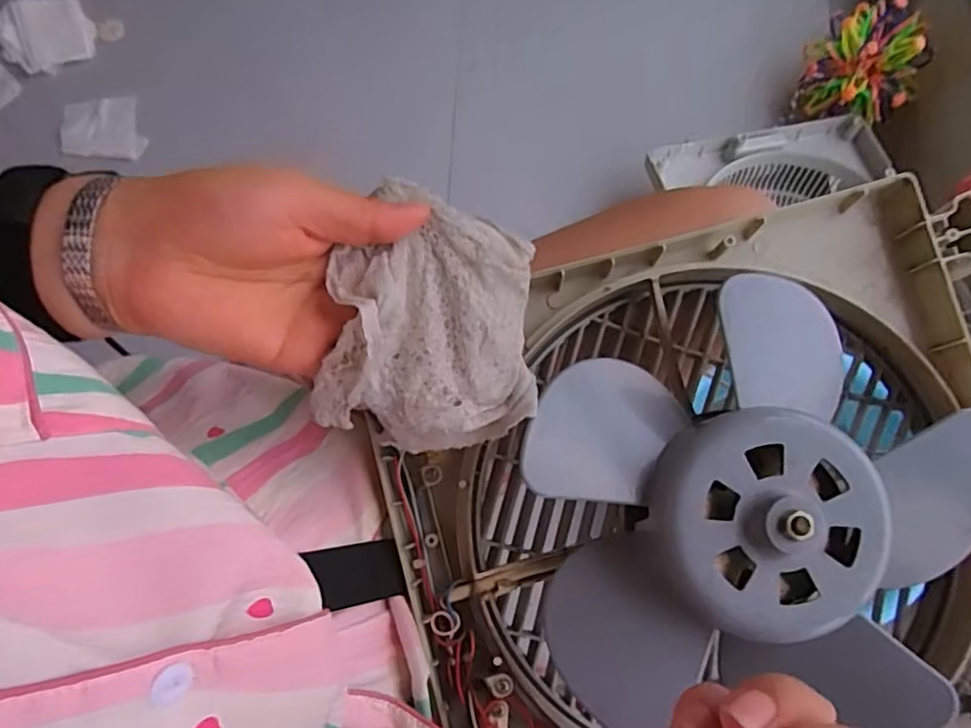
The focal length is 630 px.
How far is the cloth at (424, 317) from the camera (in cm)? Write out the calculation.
Opposite edges: (414, 184), (414, 454)
Physical size ≈ 12.4 cm
Size in the image = 454 - 184 = 270 px
Depth = focal length × physical size / size in the image = 630 × 12.4 / 270 = 28.9 cm
